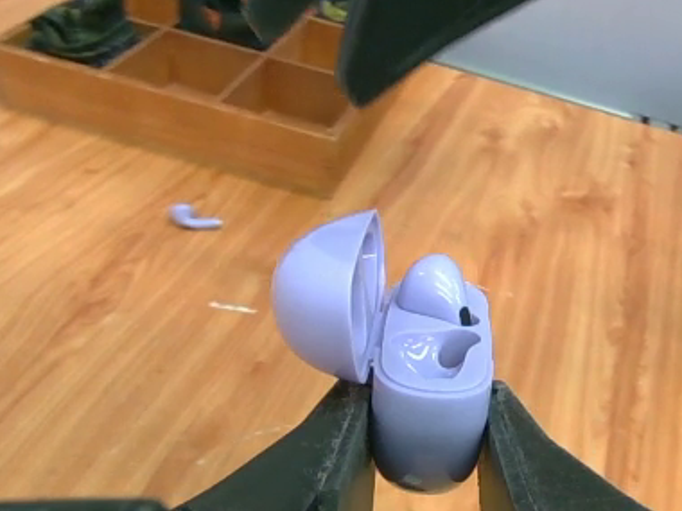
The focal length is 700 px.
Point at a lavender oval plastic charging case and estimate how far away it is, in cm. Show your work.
Pixel: (429, 368)
Edge pixels: (319, 228), (480, 447)
Span in pixels = sqrt((480 - 319)^2 + (447 - 228)^2) = 272 px
Real span ≈ 4.6 cm
Depth = focal length * real span / span in pixels = 700 * 4.6 / 272 = 11.8 cm
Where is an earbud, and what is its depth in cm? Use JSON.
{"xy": [433, 291], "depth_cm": 13.3}
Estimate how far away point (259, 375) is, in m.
0.374
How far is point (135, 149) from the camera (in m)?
0.504
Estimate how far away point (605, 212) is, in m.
0.537
